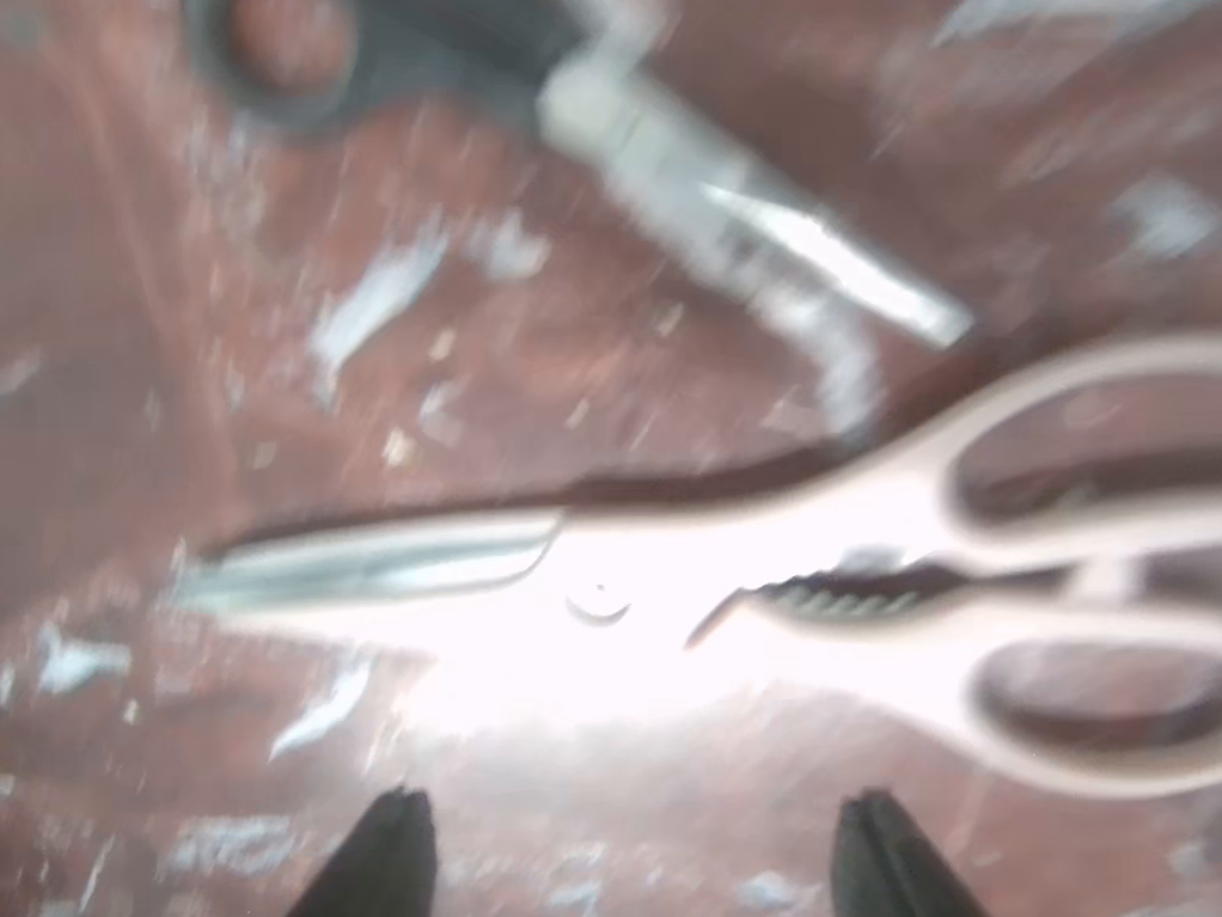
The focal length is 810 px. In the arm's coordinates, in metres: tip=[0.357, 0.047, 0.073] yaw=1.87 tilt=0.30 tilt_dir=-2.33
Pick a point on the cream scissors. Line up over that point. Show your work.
Cream scissors: pixel (541, 585)
Going straight down, the gripper lands at: (677, 612)
Offset right in the picture ≈ -0.024 m
Offset up in the picture ≈ 0.003 m
Picture right, in the arm's axes = (cos(yaw), sin(yaw)) = (cos(1.87), sin(1.87)) = (-0.295, 0.956)
Picture up, in the arm's axes = (-sin(yaw), cos(yaw)) = (-0.956, -0.295)
Move = offset right × picture right + offset up × picture up = -0.024 × (-0.295, 0.956) + 0.003 × (-0.956, -0.295) = (0.004, -0.024) m
New position = tip + move = (0.357, 0.047) + (0.004, -0.024) = (0.361, 0.023) m
Distance to move = √(0.004² + (-0.024)²) = 0.024 m
Already lined up (within 0.02 m)? 0.024 ≥ 0.02, so no
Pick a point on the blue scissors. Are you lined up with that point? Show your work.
Blue scissors: pixel (460, 28)
Going straight down, the gripper lands at: (677, 612)
Offset right in the picture ≈ -0.035 m
Offset up in the picture ≈ 0.093 m
Picture right, in the arm's axes = (cos(yaw), sin(yaw)) = (cos(1.87), sin(1.87)) = (-0.295, 0.956)
Picture up, in the arm's axes = (-sin(yaw), cos(yaw)) = (-0.956, -0.295)
Move = offset right × picture right + offset up × picture up = -0.035 × (-0.295, 0.956) + 0.093 × (-0.956, -0.295) = (-0.079, -0.061) m
New position = tip + move = (0.357, 0.047) + (-0.079, -0.061) = (0.278, -0.014) m
Distance to move = √((-0.079)² + (-0.061)²) = 0.100 m
Lined up (within 0.02 m)? 0.100 ≥ 0.02, so no
